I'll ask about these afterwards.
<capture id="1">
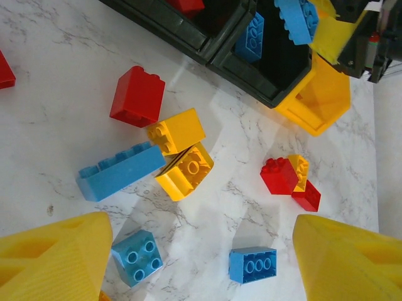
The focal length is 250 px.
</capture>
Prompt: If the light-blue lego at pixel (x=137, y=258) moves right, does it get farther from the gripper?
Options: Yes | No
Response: No

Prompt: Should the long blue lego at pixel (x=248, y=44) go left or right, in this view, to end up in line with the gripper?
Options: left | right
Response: left

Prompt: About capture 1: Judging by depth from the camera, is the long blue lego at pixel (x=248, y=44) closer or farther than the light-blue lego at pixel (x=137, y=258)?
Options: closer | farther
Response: farther

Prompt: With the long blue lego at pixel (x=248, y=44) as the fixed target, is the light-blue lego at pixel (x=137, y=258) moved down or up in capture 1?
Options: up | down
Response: up

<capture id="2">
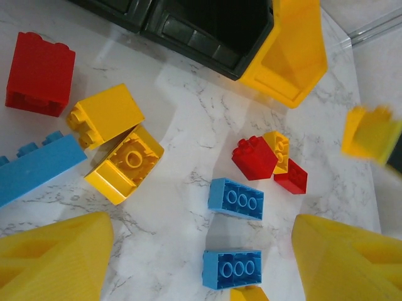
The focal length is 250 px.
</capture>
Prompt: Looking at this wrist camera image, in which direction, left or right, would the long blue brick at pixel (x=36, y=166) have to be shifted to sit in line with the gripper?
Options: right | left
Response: right

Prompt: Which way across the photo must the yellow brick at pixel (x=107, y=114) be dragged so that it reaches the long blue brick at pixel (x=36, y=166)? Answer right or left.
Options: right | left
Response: left

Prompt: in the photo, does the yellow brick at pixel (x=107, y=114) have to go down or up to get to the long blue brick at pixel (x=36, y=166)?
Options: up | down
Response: down

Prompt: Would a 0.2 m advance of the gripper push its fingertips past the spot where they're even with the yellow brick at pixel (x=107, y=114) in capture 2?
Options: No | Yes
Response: Yes

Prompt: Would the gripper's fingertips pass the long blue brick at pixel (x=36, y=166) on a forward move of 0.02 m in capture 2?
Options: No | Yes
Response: No

